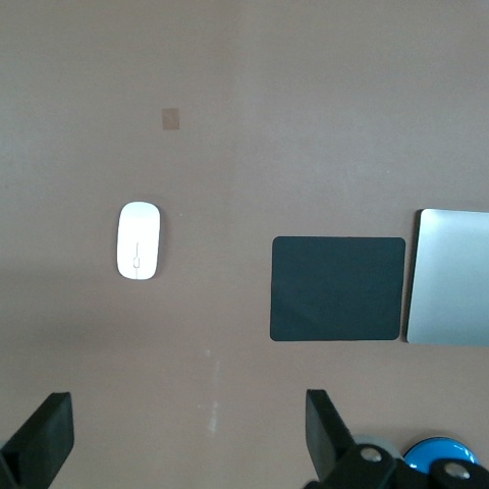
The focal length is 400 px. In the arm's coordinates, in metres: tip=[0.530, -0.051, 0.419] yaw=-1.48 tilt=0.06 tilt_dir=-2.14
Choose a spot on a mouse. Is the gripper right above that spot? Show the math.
Mouse: at (139, 226)
Where the gripper would land: (194, 254)
Gap right in the image ~ -0.078 m
Gap up in the image ~ 0.044 m
Image right, in the arm's axes = (cos(yaw), sin(yaw)) = (cos(-1.48), sin(-1.48)) = (0.091, -0.996)
Image up, in the arm's axes = (-sin(yaw), cos(yaw)) = (0.996, 0.091)
Move = gap right * image right + gap up * image up = -0.078 * (0.091, -0.996) + 0.044 * (0.996, 0.091) = (0.037, 0.082) m
Goal = tip + move = (0.530, -0.051) + (0.037, 0.082) = (0.567, 0.031) m
Length of the move = sqrt(0.037**2 + 0.082**2) = 0.090 m
Lined up (within 0.02 m)? 0.090 >= 0.02, so no
